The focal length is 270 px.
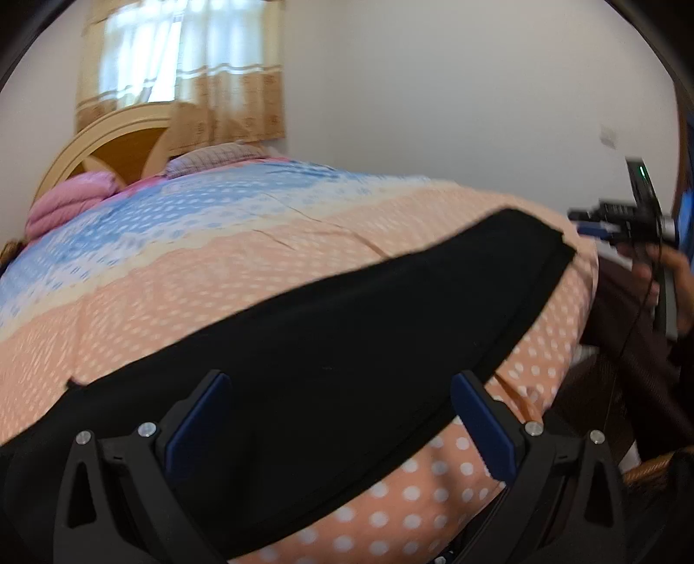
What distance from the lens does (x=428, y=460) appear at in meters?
0.137

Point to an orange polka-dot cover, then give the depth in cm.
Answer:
[217,260], 32.4 cm

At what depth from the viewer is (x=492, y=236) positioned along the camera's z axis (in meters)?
0.299

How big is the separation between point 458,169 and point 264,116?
1.367 meters

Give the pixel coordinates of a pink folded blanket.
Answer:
(74, 200)

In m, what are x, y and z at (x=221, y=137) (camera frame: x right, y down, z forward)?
(-0.773, -1.056, 1.404)

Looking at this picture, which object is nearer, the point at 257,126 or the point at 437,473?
the point at 437,473

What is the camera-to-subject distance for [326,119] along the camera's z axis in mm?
1865

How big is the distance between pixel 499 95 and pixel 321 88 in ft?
4.726

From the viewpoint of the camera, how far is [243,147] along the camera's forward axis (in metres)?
1.419

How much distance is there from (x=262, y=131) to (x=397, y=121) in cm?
95.1

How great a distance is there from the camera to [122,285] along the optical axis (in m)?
0.287

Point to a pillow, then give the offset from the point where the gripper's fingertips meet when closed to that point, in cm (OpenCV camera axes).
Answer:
[217,156], offset (-70.6, -85.2, 114.7)

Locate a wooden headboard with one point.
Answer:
[117, 148]

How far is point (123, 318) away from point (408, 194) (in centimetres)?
58.4

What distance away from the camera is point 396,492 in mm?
122

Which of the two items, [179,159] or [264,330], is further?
[179,159]

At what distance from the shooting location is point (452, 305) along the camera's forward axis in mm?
222

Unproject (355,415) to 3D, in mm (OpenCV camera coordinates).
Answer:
(10, 72, 151)

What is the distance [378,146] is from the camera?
1.627 metres

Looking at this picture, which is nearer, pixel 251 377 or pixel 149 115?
pixel 251 377
